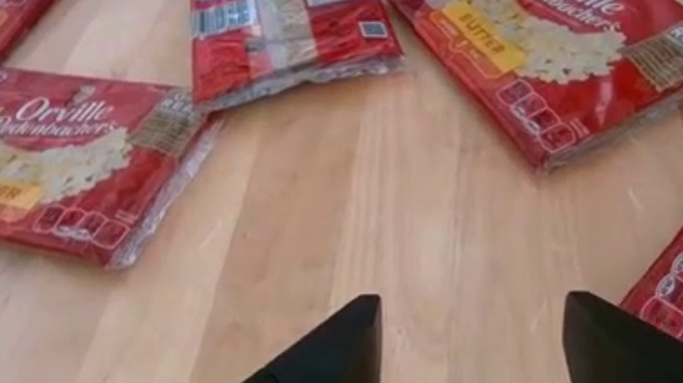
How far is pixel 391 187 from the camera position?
0.24 meters

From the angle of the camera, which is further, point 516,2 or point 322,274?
point 516,2

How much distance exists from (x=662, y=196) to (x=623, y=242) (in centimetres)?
2.6

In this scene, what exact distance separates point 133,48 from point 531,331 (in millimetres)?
279

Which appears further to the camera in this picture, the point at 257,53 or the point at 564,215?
the point at 257,53

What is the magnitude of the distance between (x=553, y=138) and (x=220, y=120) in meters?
0.16

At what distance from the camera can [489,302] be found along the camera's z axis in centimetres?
20.1

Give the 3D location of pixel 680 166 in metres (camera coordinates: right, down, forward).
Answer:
(0.132, -0.010, 0.215)

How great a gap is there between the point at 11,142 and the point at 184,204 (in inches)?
3.94

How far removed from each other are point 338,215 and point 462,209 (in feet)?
0.17

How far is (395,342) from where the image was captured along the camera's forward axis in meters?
0.20

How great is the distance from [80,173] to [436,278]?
168 mm

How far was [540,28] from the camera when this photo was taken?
0.27m

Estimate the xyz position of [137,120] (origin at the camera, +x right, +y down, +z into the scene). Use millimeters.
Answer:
(-96, -33, 297)

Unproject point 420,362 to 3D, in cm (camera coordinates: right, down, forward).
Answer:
(2.7, 5.8, 19.5)

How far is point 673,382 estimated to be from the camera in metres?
0.06

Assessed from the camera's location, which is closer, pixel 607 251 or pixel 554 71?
pixel 607 251

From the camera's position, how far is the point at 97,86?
12.84 inches

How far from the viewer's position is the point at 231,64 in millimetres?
297

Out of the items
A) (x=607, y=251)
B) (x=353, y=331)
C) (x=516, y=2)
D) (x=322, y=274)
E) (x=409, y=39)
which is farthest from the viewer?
(x=409, y=39)

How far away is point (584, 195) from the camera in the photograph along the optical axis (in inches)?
8.59

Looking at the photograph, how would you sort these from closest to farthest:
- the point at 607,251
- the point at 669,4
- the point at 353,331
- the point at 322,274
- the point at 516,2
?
the point at 353,331, the point at 607,251, the point at 322,274, the point at 669,4, the point at 516,2

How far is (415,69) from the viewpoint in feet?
0.94
